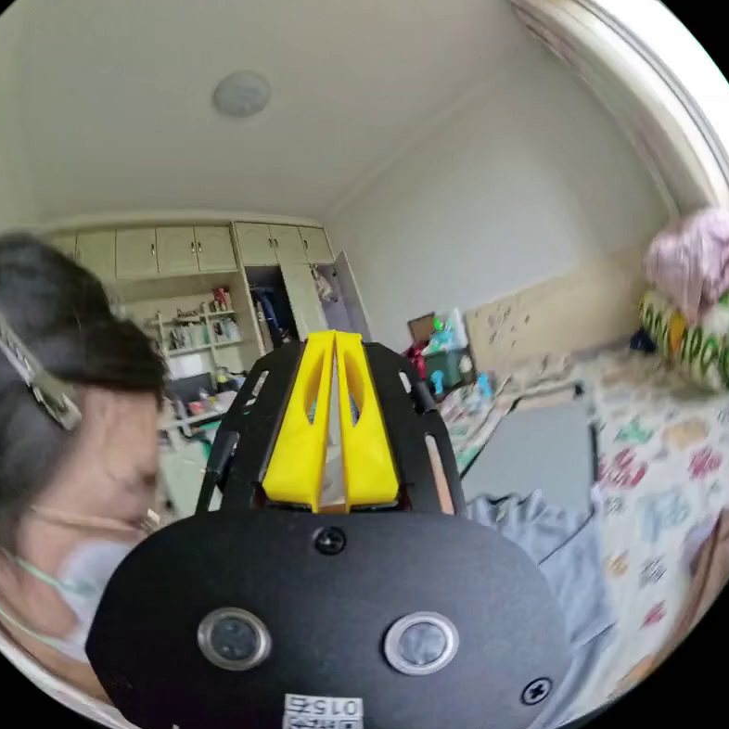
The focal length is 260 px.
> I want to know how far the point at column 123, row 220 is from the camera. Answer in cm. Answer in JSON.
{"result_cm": 189.0}
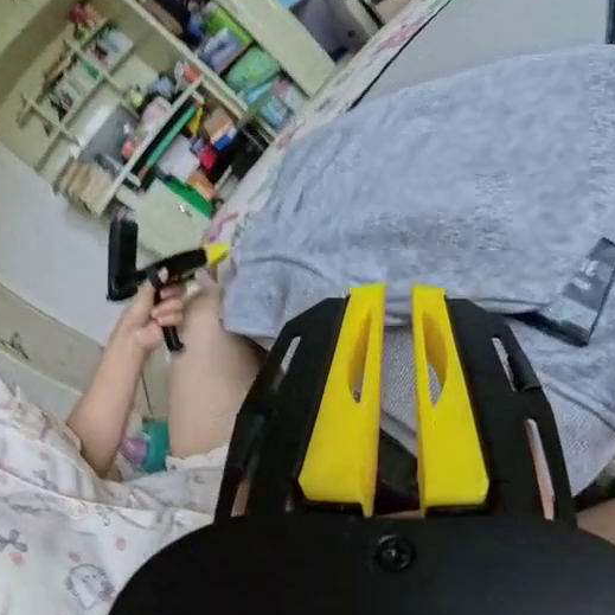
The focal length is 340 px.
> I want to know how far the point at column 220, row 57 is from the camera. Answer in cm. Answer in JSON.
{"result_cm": 238.2}
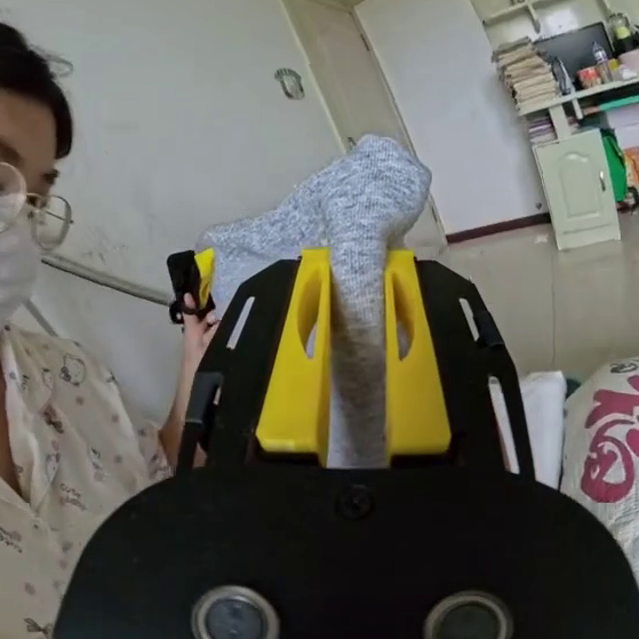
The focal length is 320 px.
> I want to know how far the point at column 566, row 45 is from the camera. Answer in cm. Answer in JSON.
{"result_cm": 131.2}
